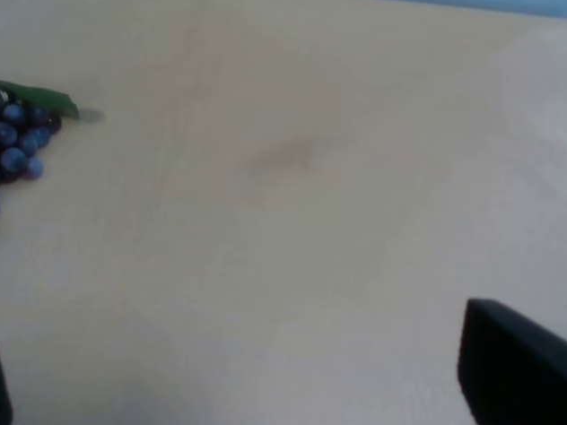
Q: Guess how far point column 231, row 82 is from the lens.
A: Point column 231, row 82 sits about 51.5 cm away.
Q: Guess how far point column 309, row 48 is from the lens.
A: Point column 309, row 48 sits about 54.3 cm away.
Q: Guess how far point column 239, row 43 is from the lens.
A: Point column 239, row 43 sits about 54.7 cm away.
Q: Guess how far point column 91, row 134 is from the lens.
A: Point column 91, row 134 sits about 47.7 cm away.
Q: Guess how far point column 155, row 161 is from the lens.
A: Point column 155, row 161 sits about 46.0 cm away.
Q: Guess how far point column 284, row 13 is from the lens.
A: Point column 284, row 13 sits about 57.4 cm away.
